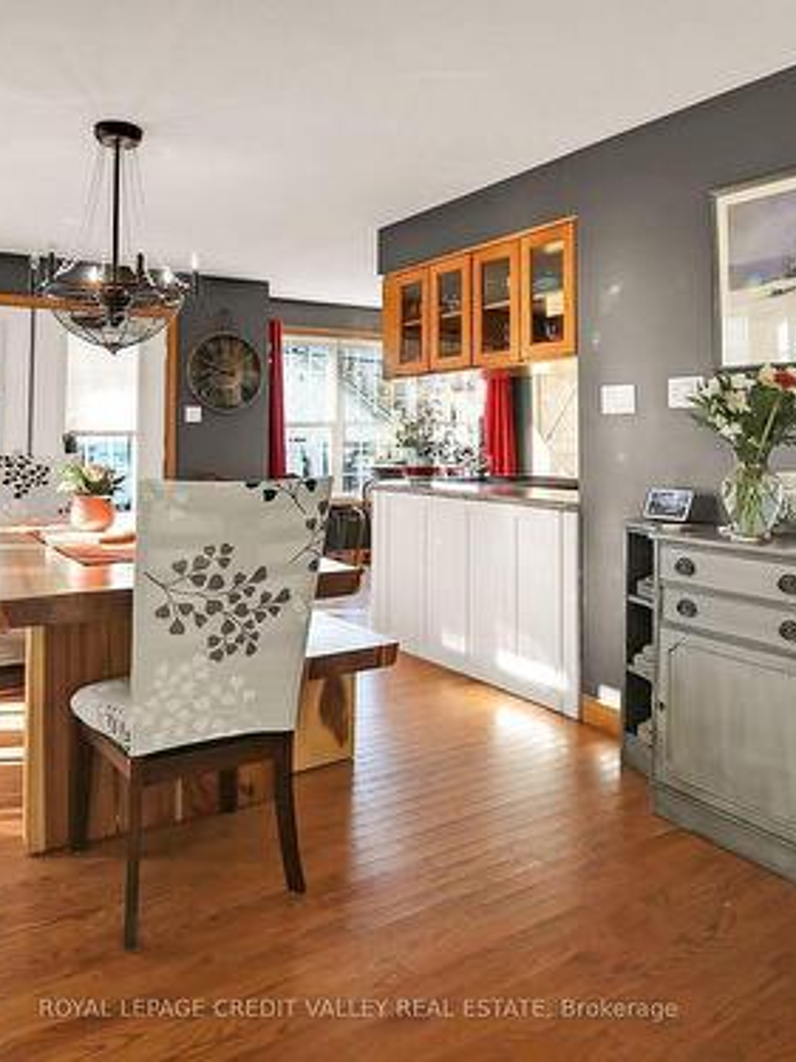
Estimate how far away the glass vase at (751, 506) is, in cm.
252.3
